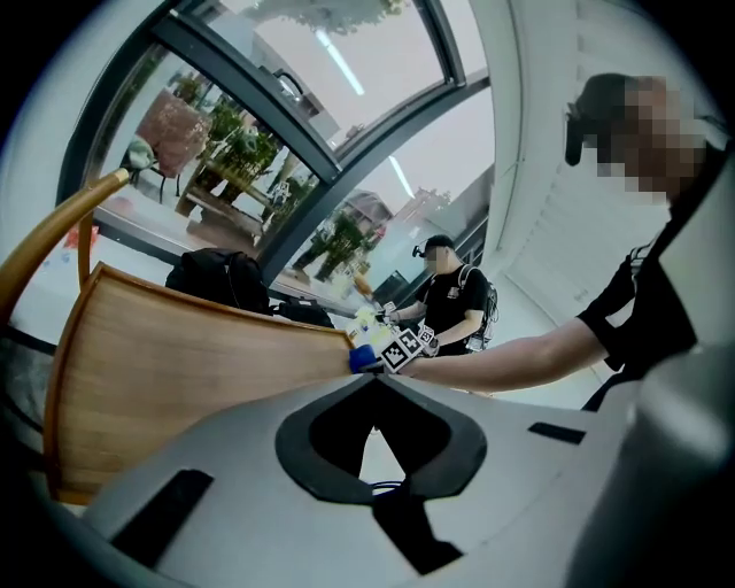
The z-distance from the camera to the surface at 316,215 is 65.9 centimeters.
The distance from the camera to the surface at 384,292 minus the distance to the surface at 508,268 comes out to -115.1 centimeters.
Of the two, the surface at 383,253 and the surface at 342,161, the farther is the surface at 383,253.
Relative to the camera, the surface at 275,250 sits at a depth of 68.0 centimeters.
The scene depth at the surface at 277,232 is 69.8 centimeters.
